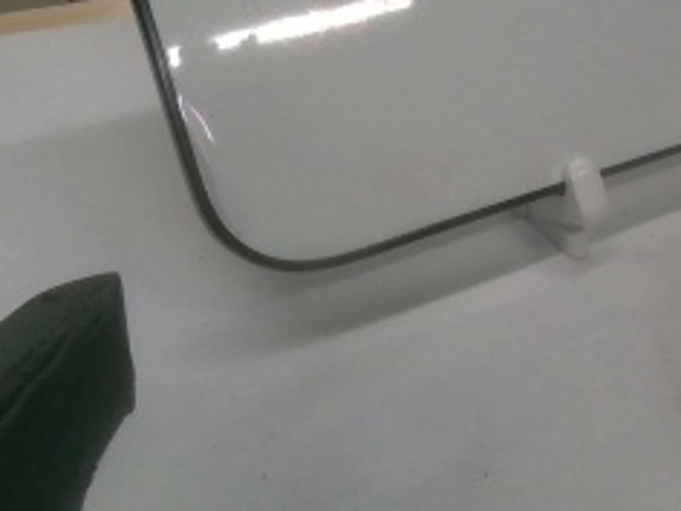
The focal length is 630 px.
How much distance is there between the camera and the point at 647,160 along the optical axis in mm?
226

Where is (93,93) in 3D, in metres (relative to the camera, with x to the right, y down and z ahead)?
(-0.121, -0.079, 0.307)

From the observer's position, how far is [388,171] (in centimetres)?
19.3

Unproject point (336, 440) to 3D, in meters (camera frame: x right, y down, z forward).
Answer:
(-0.001, 0.051, 0.172)

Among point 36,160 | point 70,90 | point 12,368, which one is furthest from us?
point 70,90

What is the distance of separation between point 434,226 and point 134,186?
0.128 m

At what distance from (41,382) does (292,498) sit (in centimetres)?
10.5

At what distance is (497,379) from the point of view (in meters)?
0.187

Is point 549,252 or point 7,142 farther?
point 7,142

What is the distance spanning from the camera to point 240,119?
0.583ft

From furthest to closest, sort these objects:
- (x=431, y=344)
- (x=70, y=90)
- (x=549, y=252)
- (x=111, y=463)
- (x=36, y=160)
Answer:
(x=70, y=90) → (x=36, y=160) → (x=549, y=252) → (x=431, y=344) → (x=111, y=463)

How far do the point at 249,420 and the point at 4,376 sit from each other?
11.6cm

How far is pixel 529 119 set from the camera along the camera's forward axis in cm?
20.9

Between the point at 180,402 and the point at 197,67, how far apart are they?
0.311ft

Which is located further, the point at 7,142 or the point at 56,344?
the point at 7,142

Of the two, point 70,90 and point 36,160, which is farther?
point 70,90

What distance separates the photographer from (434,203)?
198 millimetres

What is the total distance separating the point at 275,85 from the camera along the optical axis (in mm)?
181

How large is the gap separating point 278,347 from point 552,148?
113 millimetres

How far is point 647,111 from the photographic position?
8.89 inches

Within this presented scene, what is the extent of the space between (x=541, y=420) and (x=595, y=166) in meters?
0.091

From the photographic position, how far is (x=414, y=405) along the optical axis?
0.180 meters

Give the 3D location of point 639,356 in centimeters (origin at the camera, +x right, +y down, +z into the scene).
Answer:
(9.3, 3.2, 19.4)
